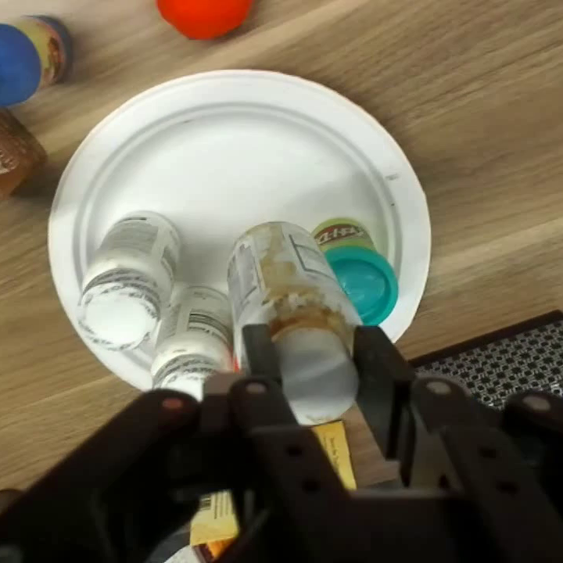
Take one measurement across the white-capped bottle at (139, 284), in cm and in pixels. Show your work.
True span ≈ 4.2 cm
Opposite edges: (90, 264), (168, 296)
Span in the image = √((168 − 90)² + (296 − 264)²) = 84 px
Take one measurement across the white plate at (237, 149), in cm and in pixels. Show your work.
True span ≈ 20.3 cm
Opposite edges: (55, 198), (426, 208)
Span in the image = √((426 − 55)² + (208 − 198)²) = 371 px
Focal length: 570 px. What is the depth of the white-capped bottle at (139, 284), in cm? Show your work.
Depth = focal length × true span / span in the image = 570 × 4.2 / 84 = 28.5 cm
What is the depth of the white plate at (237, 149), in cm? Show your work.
Depth = focal length × true span / span in the image = 570 × 20.3 / 371 = 31.2 cm
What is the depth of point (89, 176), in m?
0.311
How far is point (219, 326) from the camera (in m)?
0.328
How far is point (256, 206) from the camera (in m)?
0.332
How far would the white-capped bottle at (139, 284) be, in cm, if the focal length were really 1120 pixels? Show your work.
Depth = focal length × true span / span in the image = 1120 × 4.2 / 84 = 56.0 cm
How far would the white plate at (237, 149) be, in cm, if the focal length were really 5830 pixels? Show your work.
Depth = focal length × true span / span in the image = 5830 × 20.3 / 371 = 319.0 cm
